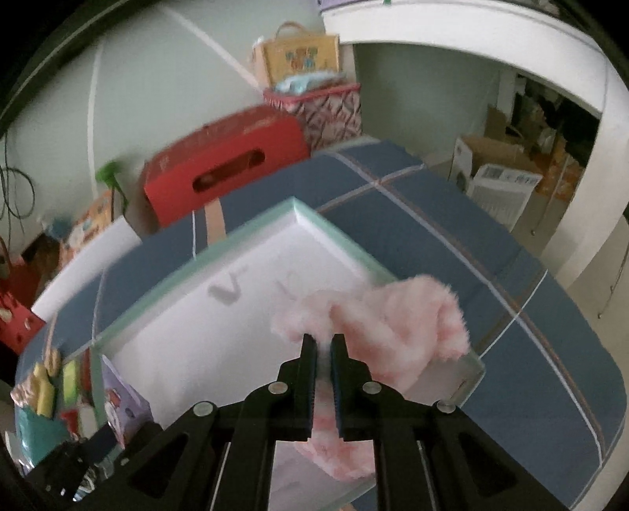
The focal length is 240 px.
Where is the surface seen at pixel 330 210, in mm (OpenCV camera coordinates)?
(13, -75, 268)

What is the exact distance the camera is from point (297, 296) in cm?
21.0

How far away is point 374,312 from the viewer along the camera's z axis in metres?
0.139

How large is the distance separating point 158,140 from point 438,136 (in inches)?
45.85

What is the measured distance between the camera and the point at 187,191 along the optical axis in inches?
15.42

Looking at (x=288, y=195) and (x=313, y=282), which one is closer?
(x=313, y=282)

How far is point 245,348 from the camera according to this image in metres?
0.189

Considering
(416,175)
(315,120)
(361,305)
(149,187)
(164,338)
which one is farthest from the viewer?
(315,120)

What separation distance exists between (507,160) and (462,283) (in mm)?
521

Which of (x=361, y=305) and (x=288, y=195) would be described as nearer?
(x=361, y=305)

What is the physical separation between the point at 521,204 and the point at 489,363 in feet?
1.807

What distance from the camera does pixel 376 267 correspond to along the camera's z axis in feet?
0.606

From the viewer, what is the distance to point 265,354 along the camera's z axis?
18.4 cm

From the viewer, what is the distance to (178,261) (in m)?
0.269

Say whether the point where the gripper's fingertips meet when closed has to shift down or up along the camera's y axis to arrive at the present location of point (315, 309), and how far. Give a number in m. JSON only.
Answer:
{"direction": "up", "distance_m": 0.019}

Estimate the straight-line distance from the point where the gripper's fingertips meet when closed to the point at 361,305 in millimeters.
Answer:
31

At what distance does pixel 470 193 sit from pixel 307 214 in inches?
17.24

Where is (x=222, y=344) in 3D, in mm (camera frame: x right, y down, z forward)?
(-84, 59, 193)

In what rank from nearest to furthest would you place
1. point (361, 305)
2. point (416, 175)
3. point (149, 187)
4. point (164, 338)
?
point (361, 305) < point (164, 338) < point (416, 175) < point (149, 187)

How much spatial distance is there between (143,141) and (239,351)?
2.139 ft

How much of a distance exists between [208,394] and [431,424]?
174 millimetres

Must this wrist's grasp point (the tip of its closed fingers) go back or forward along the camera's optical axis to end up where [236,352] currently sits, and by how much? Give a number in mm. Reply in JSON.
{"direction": "forward", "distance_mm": 59}

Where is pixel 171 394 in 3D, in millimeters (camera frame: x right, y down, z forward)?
(-132, 106, 170)

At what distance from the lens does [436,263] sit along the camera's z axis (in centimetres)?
20.3

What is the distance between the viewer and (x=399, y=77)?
0.639m

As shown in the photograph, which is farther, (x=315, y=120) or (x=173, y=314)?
(x=315, y=120)

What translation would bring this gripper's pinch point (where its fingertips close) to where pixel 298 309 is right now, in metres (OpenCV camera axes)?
(-0.012, -0.018, 0.006)
